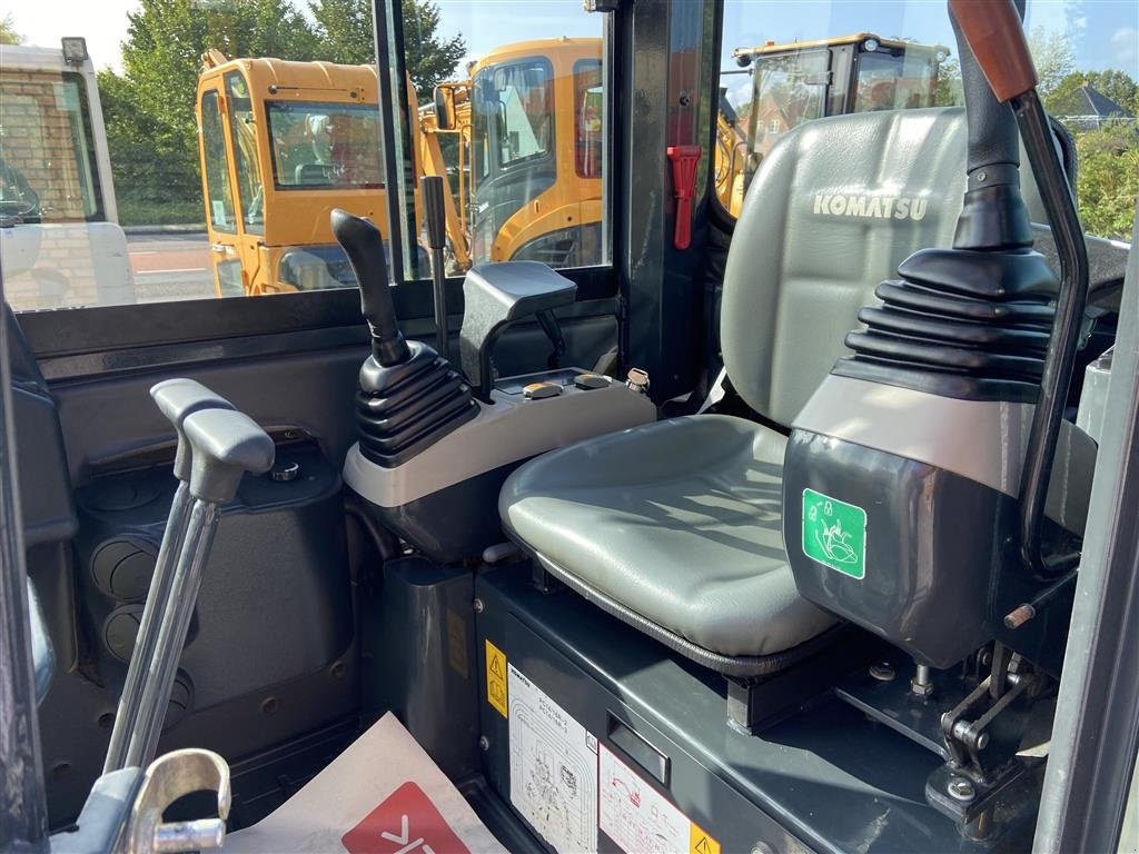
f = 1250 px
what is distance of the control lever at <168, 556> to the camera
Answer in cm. 110.0 centimeters from the camera.
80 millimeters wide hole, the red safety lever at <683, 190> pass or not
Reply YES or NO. YES
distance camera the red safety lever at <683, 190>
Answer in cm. Maybe 199.5 centimeters.
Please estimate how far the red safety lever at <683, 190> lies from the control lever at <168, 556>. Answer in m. Roughly 1.155 meters in a straight line.
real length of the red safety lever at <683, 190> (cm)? I make the red safety lever at <683, 190> about 16.4 centimeters.
